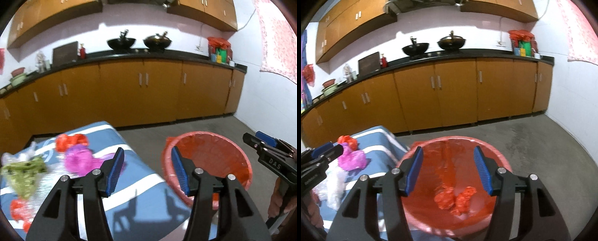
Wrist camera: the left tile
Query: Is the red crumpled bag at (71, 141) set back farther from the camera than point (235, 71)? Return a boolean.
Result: False
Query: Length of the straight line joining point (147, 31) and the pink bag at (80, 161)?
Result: Approximately 1590 mm.
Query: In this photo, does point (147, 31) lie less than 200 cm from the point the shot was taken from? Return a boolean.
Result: True
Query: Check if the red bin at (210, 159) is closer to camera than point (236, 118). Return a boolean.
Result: True
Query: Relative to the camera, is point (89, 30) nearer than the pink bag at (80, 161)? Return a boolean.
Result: False
